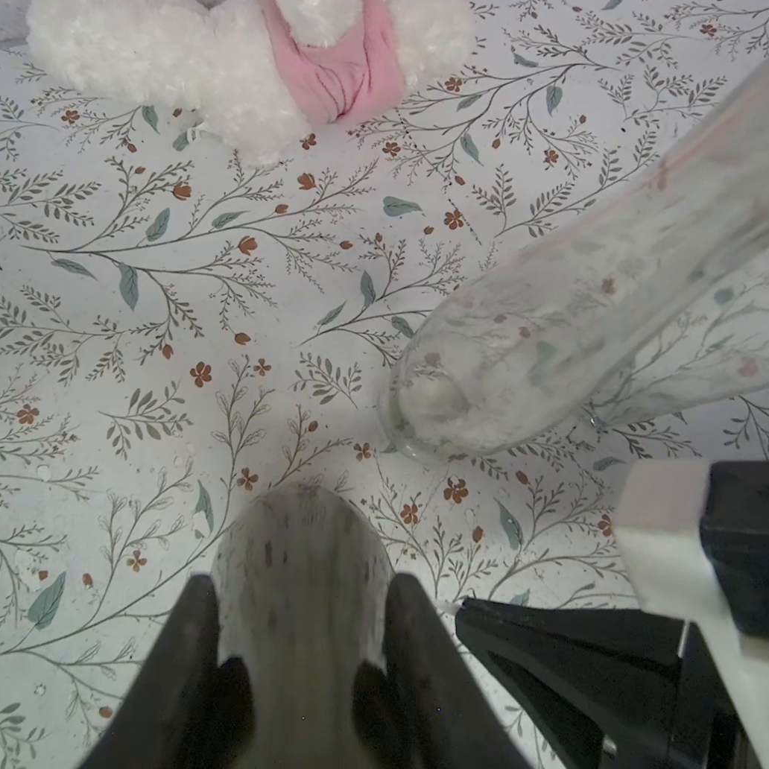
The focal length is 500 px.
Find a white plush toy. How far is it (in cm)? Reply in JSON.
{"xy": [307, 53], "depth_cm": 33.0}
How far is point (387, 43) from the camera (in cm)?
35.3
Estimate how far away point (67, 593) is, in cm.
32.1
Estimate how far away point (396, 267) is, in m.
0.393
